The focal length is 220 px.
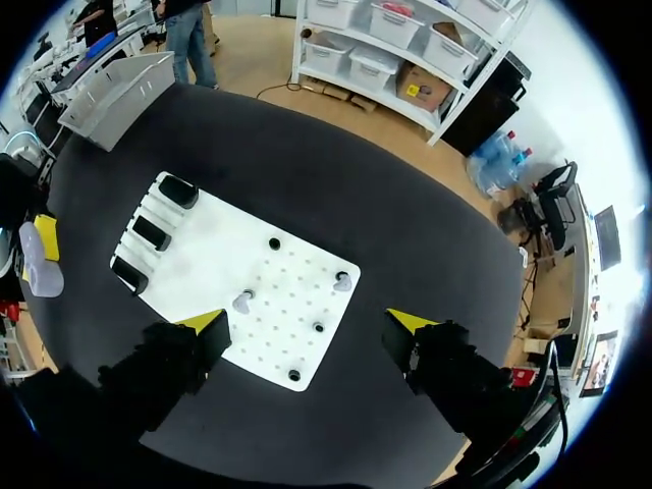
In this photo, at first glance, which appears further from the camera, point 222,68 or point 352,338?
point 222,68

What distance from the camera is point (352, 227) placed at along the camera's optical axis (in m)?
0.254

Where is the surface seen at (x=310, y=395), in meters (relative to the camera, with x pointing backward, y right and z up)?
(-0.194, -0.004, -0.177)

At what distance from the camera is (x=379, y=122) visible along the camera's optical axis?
4.320ft

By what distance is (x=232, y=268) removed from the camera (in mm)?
220

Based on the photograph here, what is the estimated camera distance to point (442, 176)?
126.4cm

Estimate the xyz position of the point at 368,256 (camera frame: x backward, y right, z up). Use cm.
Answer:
(-24.6, 6.4, -2.2)

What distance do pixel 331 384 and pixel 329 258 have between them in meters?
0.147

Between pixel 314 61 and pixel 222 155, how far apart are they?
141.8 cm

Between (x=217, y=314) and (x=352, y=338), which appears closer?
(x=217, y=314)

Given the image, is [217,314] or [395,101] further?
[395,101]

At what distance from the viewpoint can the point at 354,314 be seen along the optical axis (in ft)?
0.741

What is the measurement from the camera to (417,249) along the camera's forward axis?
25.7 centimetres

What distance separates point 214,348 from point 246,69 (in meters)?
2.029

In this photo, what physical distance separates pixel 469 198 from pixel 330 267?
5.083ft

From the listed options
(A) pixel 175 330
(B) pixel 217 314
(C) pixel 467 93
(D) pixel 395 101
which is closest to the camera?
(A) pixel 175 330

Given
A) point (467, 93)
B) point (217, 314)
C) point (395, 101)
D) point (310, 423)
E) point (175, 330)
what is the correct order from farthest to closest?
point (395, 101)
point (467, 93)
point (310, 423)
point (217, 314)
point (175, 330)

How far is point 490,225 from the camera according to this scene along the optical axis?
0.291m

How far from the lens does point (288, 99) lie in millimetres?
1286

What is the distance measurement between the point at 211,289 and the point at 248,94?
157.0cm

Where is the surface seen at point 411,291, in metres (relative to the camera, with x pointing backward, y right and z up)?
(-0.240, 0.120, -0.067)

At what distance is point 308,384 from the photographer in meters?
0.195

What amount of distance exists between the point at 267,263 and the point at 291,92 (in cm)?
154.2
